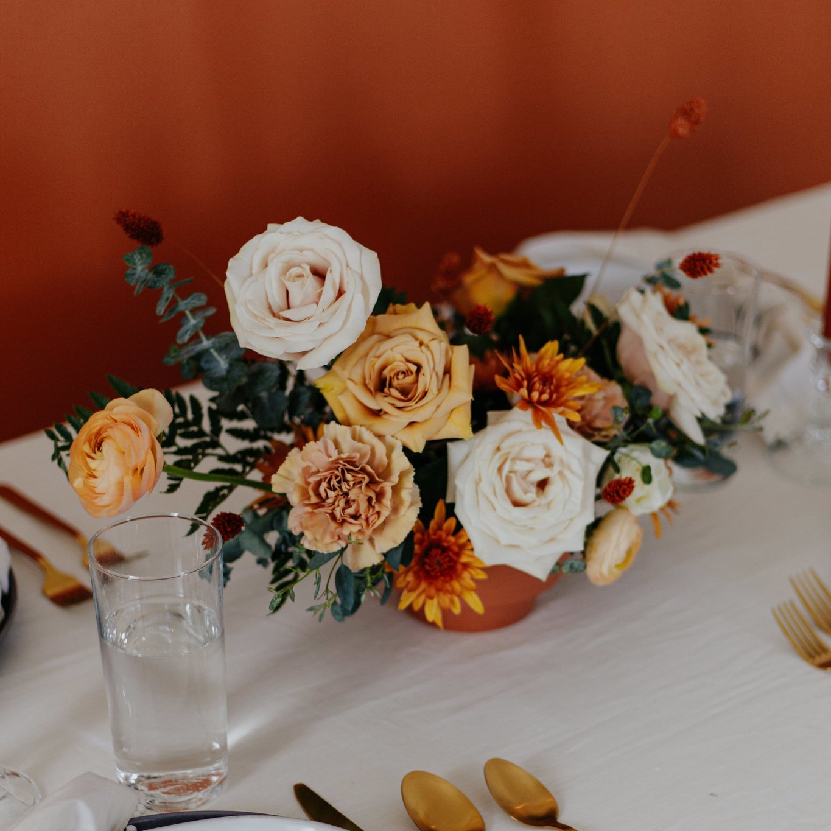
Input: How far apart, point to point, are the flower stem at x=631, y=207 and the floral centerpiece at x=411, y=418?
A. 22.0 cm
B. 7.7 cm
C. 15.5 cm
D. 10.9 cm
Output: A
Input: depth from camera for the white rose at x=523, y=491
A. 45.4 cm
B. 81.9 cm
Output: B
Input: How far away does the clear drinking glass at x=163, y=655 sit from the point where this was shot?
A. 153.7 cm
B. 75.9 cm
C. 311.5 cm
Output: B
